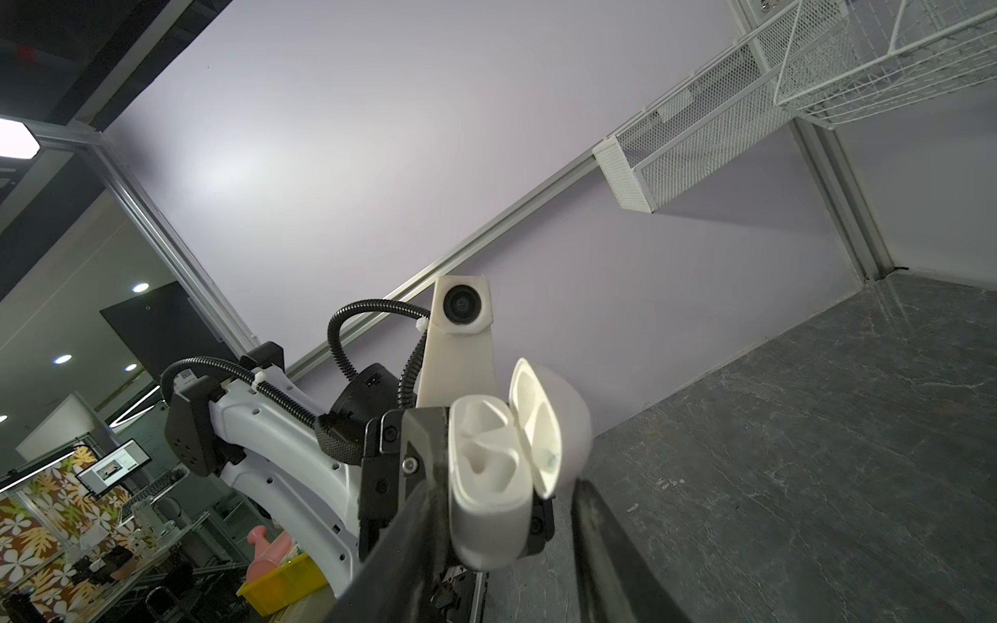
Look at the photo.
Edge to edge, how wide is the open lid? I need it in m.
0.021
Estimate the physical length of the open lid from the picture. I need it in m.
0.033
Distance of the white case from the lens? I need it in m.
0.086
